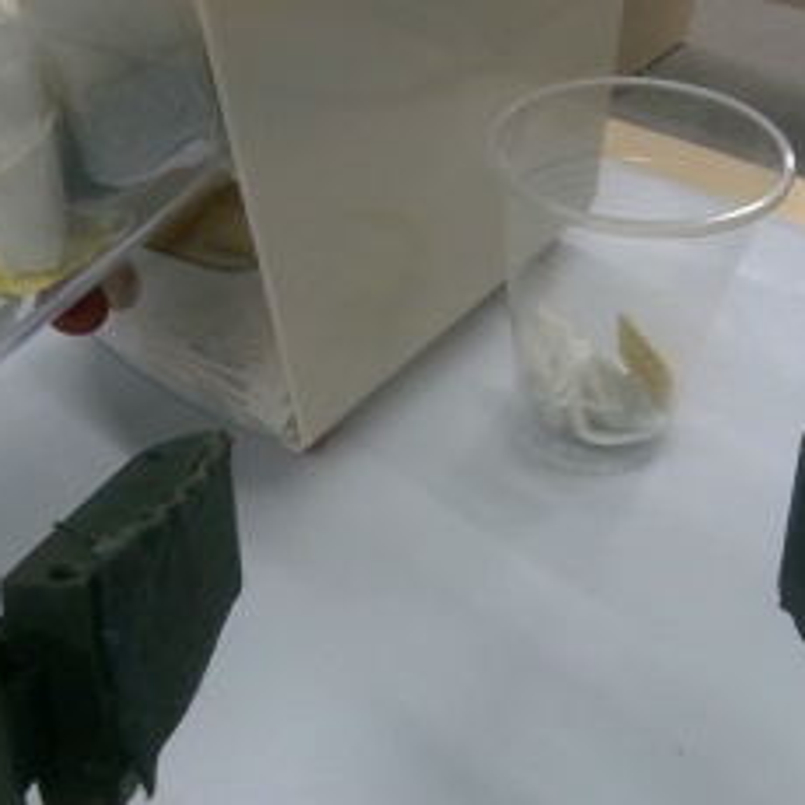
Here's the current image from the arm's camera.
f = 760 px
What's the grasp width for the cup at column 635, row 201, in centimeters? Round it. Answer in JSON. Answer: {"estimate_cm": 6}
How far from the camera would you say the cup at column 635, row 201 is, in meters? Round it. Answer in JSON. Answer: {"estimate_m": 0.23}
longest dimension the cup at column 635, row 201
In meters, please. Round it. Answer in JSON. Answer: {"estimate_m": 0.10}
